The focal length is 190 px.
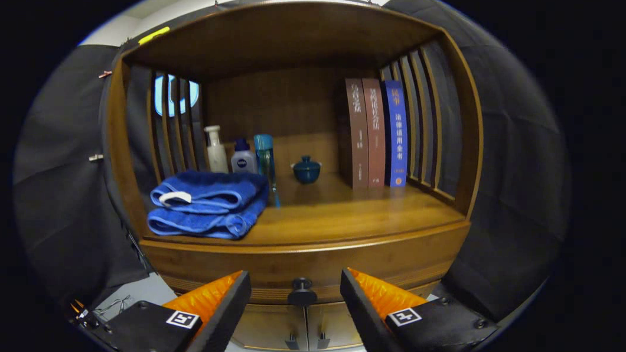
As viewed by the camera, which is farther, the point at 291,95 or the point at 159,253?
the point at 291,95

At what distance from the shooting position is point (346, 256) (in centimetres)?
21.2

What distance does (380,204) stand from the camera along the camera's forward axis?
32.3 cm

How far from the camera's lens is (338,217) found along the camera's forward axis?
28.2 cm

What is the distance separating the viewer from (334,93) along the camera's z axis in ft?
1.662

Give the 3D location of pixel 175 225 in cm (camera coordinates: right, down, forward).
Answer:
(-19.6, 7.8, 21.7)

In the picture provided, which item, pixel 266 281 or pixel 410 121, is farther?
pixel 410 121

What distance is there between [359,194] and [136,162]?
116.5cm

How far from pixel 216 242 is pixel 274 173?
24.4 centimetres

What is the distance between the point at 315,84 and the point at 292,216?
431 millimetres

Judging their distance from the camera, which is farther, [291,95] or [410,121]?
[291,95]

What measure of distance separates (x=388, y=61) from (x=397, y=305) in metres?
0.577

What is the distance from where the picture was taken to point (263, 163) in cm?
41.1

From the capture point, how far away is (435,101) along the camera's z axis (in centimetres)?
28.2

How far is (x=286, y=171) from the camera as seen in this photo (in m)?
0.566

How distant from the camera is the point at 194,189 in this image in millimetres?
280

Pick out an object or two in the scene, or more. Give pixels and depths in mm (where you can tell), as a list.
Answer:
- drawer knob (302,291)
- wooden cabinet (302,251): 207 mm
- small lidded cup (306,170): 434 mm

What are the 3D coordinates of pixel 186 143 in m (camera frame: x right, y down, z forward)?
(-0.307, -0.100, 0.397)
